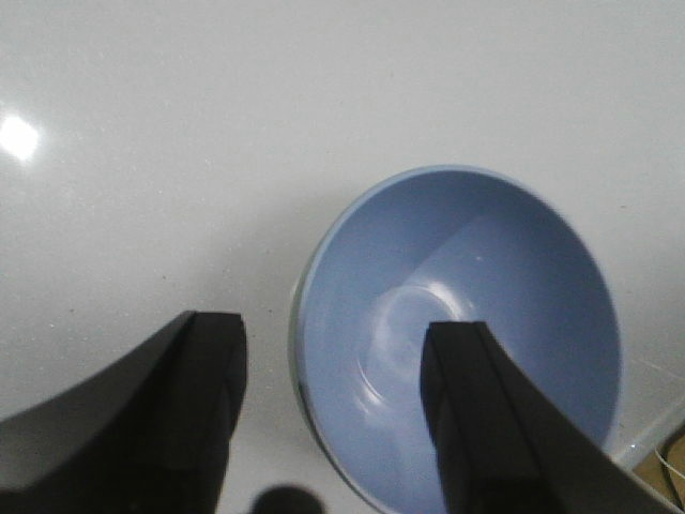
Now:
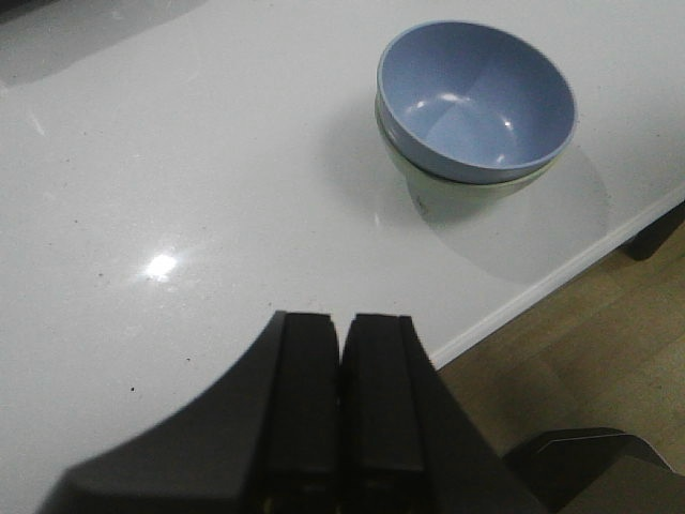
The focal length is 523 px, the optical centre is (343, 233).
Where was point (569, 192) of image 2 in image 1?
hidden
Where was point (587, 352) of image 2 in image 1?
hidden
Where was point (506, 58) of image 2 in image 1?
[502, 213]
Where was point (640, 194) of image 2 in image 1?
[652, 401]
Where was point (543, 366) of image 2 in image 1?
hidden
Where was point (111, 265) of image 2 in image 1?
out of view
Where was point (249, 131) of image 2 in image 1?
[56, 298]
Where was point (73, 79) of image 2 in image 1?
out of view
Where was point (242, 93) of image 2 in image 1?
[38, 213]
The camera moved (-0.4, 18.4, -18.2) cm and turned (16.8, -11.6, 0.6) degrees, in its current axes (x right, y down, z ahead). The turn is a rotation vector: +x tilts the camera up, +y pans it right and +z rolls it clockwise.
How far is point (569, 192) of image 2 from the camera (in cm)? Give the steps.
Match in image 1: hidden, so can't triangulate
Depth ≈ 38.6 cm
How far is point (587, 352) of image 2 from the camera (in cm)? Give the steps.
Match in image 1: hidden, so can't triangulate
Depth ≈ 107.8 cm
